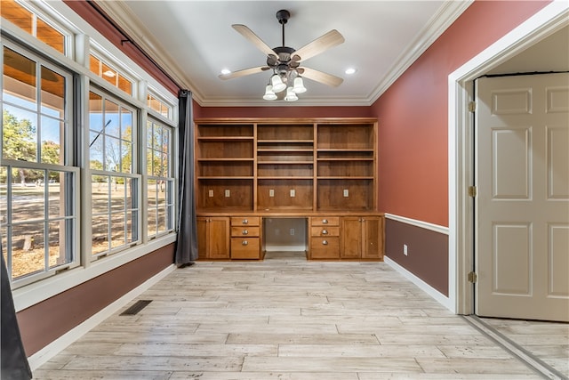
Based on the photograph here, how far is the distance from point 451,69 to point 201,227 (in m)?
3.75

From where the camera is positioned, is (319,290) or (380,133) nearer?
(319,290)

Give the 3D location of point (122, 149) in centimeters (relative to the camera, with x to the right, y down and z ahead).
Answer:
(-167, -41, 265)

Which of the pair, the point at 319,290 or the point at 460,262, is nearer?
the point at 460,262

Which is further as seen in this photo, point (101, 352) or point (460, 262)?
point (460, 262)

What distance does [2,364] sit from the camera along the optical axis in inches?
50.2

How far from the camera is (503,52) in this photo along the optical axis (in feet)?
5.90

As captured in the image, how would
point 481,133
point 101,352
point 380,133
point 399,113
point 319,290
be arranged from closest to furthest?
point 101,352, point 481,133, point 319,290, point 399,113, point 380,133

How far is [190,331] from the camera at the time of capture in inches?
81.0

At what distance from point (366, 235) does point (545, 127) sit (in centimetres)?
245

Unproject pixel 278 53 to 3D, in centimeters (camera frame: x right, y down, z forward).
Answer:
(-5, -125, 237)

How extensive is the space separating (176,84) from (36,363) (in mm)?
3289

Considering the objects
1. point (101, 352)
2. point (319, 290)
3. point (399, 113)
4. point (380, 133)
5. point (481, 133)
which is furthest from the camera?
point (380, 133)

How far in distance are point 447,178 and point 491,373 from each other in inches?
60.6

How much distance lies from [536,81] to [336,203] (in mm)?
3060

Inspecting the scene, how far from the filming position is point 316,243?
4.08 meters

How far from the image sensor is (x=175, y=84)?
3646 millimetres

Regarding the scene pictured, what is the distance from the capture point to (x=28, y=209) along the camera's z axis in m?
1.72

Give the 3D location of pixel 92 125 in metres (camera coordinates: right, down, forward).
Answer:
(-1.67, -0.57, 2.24)

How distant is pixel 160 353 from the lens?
1.78m

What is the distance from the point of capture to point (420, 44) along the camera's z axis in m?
2.79

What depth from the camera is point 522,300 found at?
7.29 ft

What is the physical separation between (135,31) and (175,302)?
2720mm
